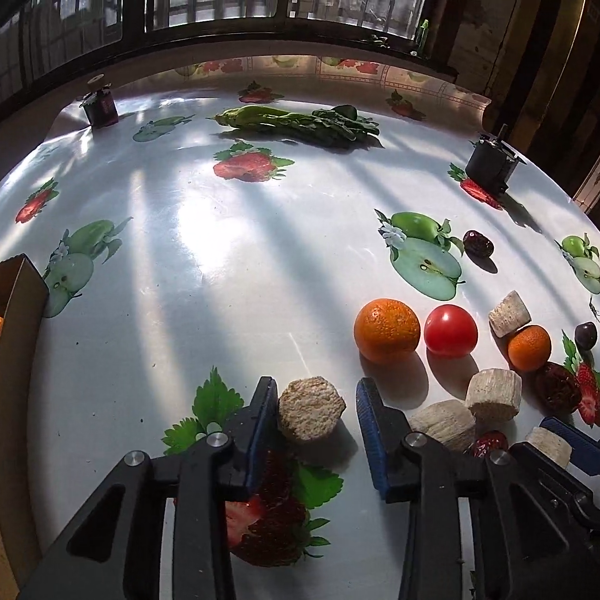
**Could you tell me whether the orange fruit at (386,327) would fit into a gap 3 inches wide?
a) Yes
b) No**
a

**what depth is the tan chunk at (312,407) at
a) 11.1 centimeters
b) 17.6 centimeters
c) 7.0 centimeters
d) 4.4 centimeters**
a

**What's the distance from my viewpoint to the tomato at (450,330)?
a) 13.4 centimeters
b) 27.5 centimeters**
a

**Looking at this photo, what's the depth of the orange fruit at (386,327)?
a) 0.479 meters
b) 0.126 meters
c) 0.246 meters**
b

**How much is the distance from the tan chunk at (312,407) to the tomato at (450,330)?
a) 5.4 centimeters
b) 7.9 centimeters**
b

